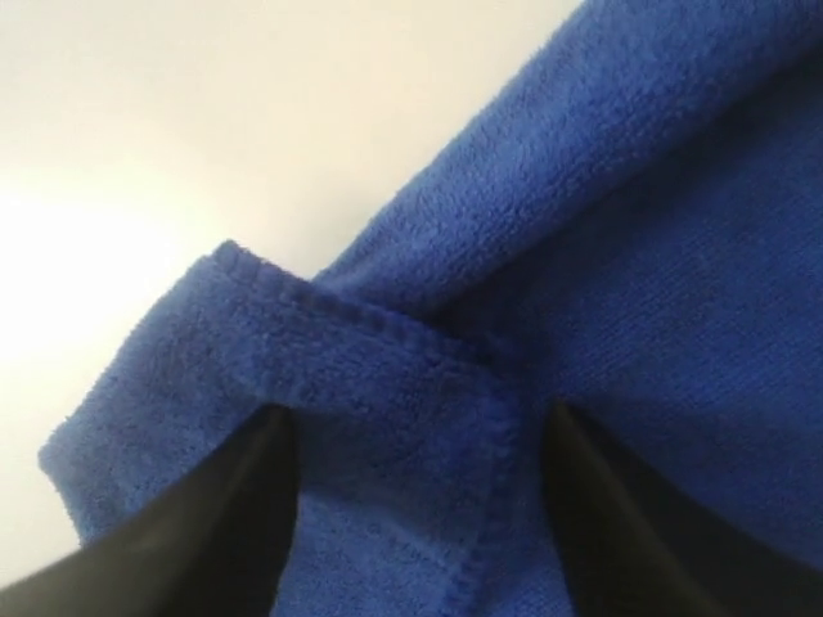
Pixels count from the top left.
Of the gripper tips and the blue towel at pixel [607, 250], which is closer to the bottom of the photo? the gripper tips
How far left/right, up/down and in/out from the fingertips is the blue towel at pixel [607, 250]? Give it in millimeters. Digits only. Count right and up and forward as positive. [37, 34, 16]
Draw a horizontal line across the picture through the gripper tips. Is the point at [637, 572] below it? yes
